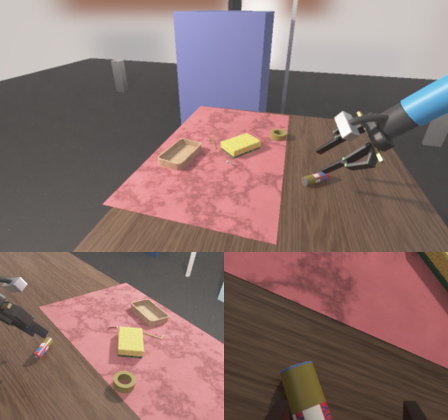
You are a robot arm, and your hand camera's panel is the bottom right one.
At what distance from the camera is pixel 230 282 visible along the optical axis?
17.3 cm

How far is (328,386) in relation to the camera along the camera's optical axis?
0.567ft

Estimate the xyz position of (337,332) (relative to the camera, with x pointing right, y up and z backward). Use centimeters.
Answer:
(0.1, 0.3, -19.0)

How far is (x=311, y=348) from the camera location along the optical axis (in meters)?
0.178

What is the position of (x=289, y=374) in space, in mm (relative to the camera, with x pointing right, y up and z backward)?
(-27, -22, -148)

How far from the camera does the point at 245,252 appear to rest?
0.609ft

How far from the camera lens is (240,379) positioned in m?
0.154

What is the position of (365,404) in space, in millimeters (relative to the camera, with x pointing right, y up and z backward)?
(20, -47, -178)

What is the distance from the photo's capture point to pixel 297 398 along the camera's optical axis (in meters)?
0.145

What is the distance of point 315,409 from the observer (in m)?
0.143

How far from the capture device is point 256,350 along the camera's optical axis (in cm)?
16.4

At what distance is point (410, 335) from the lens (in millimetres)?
216
